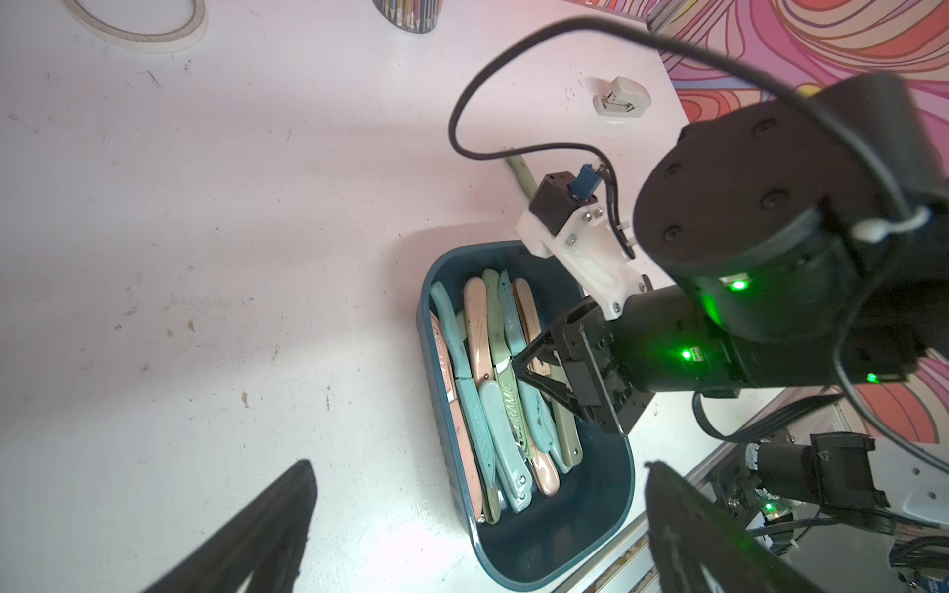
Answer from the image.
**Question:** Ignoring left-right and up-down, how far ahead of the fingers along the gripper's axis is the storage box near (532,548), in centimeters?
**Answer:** 8.6

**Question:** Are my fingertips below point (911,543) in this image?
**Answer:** no

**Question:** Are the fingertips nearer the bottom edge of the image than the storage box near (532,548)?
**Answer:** no

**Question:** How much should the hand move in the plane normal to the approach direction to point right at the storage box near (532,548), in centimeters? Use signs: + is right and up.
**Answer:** [+4.4, -20.2]

